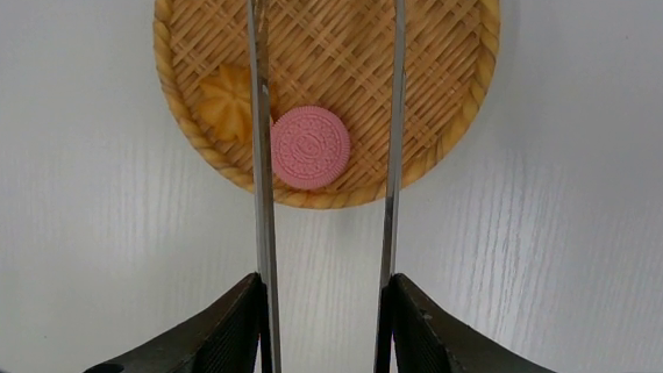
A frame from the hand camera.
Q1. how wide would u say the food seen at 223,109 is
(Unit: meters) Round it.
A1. 0.03 m

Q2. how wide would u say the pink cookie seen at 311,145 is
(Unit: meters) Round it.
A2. 0.04 m

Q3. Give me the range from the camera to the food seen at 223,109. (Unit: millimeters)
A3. 236 mm

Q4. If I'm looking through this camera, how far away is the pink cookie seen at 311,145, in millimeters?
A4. 240 mm

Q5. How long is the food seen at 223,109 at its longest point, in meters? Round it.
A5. 0.04 m

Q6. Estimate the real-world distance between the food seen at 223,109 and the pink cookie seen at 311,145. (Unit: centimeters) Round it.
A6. 5 cm

